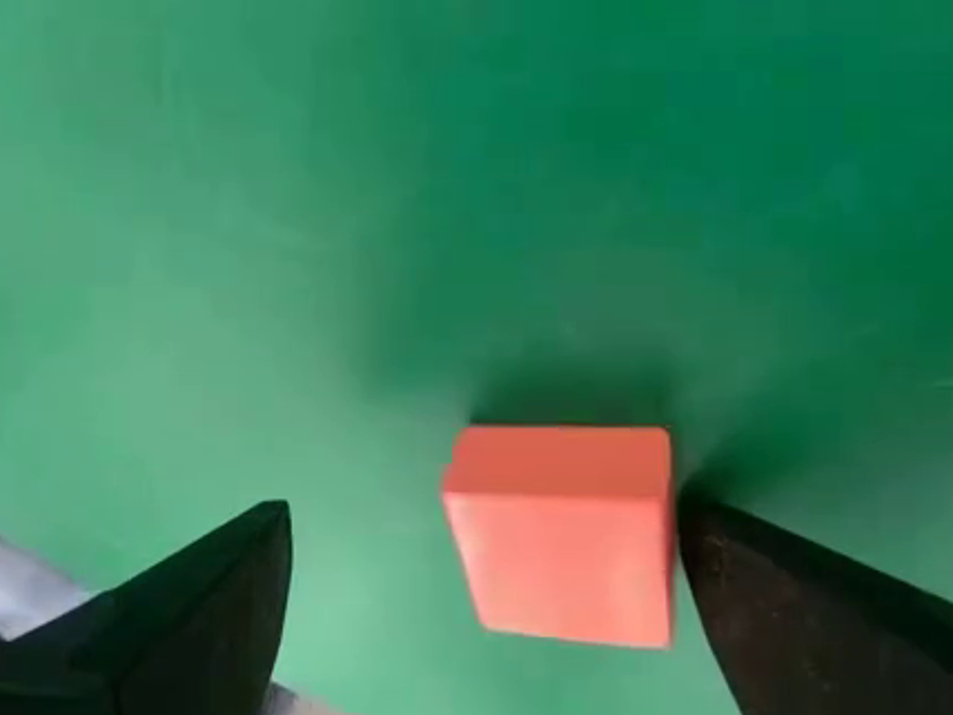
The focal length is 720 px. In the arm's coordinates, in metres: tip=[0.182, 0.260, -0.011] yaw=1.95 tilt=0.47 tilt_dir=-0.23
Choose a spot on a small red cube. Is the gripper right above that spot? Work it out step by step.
Small red cube: at (562, 535)
Going straight down, the gripper lands at: (489, 525)
Error right in the image ≈ 0.012 m
Error up in the image ≈ 0.007 m
Image right, in the arm's axes = (cos(yaw), sin(yaw)) = (cos(1.95), sin(1.95)) = (-0.370, 0.929)
Image up, in the arm's axes = (-sin(yaw), cos(yaw)) = (-0.929, -0.370)
Move = error right × image right + error up × image up = 0.012 × (-0.370, 0.929) + 0.007 × (-0.929, -0.370) = (-0.011, 0.009) m
New position = tip + move = (0.182, 0.260) + (-0.011, 0.009) = (0.171, 0.269) m
Distance to move = √((-0.011)² + 0.009²) = 0.014 m
Lined up (within 0.02 m)? 0.014 < 0.02, so yes
